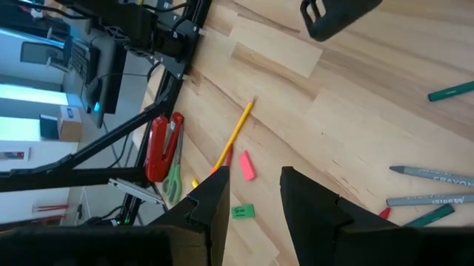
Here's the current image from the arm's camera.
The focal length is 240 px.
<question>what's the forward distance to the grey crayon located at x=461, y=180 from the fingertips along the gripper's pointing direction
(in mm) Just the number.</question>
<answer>89</answer>
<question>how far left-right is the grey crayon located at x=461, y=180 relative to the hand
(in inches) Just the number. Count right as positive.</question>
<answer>7.6</answer>
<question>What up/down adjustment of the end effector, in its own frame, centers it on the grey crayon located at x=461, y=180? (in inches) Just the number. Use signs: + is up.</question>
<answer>-2.2</answer>
